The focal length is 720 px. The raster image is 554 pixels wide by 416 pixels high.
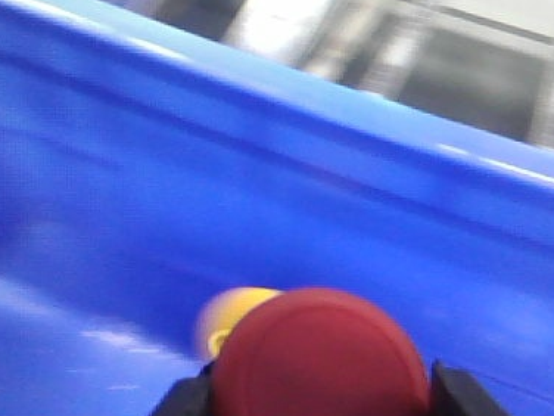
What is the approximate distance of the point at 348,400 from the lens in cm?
10.4

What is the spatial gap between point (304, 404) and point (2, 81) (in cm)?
24.0

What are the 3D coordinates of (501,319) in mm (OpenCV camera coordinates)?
(92, 46, 293)

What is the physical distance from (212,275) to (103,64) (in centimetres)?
13.9

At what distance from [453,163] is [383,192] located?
3.3 cm

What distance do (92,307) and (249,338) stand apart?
278mm

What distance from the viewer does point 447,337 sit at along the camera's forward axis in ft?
1.061

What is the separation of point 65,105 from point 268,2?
0.223 meters

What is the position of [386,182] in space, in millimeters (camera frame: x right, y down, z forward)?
(38, -9, 249)

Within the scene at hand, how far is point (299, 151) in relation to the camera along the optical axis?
0.254m

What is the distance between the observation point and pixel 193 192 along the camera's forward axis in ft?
1.010

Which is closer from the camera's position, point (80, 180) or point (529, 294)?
point (529, 294)

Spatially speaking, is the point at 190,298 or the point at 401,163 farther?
the point at 190,298

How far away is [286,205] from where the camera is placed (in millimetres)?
287

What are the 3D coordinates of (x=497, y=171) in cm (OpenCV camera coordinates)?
(6.9, -1.1, 22.5)

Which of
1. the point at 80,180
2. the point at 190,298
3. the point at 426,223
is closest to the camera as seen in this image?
the point at 426,223

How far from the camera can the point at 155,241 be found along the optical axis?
0.363 metres

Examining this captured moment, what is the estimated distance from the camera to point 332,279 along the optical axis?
321mm

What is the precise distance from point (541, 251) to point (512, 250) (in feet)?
0.033

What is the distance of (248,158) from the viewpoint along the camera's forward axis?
271 millimetres

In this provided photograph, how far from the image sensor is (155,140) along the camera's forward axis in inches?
11.30

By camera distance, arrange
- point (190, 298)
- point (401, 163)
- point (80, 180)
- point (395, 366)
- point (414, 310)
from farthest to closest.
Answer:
point (190, 298) > point (80, 180) > point (414, 310) > point (401, 163) > point (395, 366)
